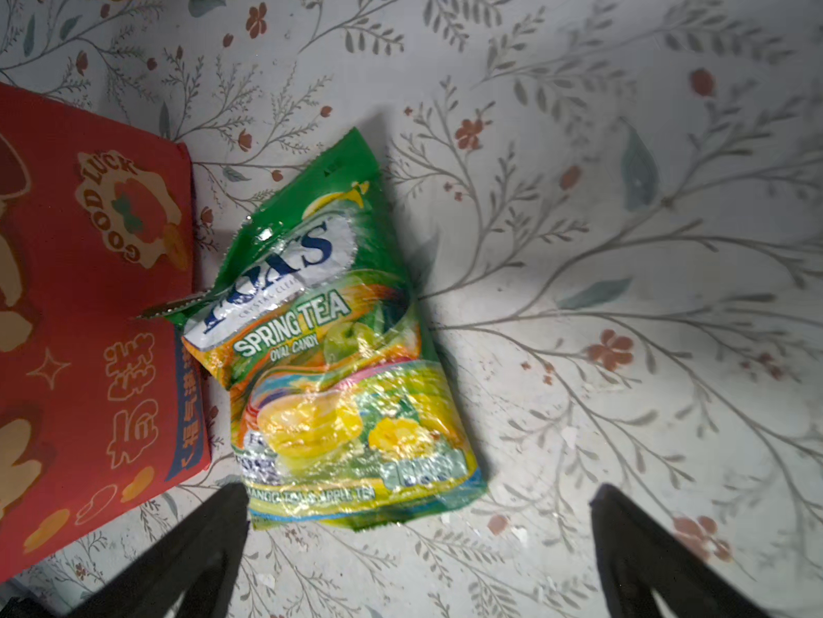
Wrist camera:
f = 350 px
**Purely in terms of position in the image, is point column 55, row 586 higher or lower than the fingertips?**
lower

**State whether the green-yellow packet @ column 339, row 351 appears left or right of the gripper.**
left

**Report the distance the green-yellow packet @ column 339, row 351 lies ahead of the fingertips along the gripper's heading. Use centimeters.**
6.8 cm

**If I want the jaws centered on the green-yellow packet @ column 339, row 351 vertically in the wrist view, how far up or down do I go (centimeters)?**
up: 0.1 cm

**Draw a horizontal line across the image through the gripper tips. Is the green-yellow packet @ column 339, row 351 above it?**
yes

